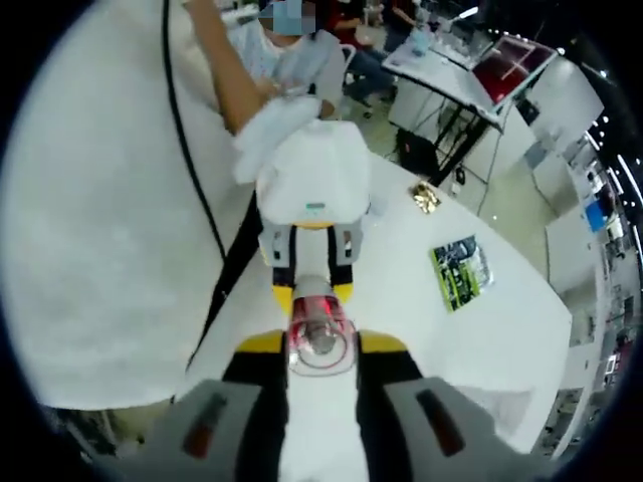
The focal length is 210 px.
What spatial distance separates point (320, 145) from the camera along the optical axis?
0.336 feet

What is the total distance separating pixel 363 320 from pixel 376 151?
4.735ft

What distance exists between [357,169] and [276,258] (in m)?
0.117

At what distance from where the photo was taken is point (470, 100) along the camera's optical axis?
27.3 centimetres

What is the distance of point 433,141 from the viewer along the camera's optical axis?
153.0 cm

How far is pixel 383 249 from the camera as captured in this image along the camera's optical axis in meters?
0.326

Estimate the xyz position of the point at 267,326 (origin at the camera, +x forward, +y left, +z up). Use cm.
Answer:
(26.0, 7.4, -11.9)

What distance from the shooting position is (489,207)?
145.2 centimetres

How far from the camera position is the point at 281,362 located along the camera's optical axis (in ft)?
0.246

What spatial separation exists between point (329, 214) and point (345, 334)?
0.211 feet

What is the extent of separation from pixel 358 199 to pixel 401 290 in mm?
237

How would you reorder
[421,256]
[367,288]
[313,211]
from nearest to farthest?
[313,211]
[367,288]
[421,256]

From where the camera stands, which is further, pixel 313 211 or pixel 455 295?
pixel 455 295

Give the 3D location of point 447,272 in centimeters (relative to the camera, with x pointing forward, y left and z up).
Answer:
(32.2, -21.9, -6.0)

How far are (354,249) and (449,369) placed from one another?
290mm

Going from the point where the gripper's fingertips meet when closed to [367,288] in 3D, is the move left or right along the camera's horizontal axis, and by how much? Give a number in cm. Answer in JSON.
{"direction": "right", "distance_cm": 5.3}

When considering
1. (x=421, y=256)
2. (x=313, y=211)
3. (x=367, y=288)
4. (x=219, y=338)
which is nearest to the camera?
(x=313, y=211)

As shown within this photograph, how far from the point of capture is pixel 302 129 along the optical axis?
102 millimetres

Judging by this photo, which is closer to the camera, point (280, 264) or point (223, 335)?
point (280, 264)

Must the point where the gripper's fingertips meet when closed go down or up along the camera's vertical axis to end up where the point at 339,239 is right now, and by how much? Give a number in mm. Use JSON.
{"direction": "up", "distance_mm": 55}

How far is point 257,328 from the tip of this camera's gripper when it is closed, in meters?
0.176

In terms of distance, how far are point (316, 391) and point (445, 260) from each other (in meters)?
0.300

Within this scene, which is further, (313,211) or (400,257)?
(400,257)

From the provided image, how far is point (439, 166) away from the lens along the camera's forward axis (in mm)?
1450

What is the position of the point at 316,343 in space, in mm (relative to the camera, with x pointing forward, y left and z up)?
(96, 3, -52)

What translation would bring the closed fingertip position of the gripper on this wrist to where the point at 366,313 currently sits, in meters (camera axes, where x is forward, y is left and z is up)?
(0.157, -0.051, -0.052)

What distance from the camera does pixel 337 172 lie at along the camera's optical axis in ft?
0.351
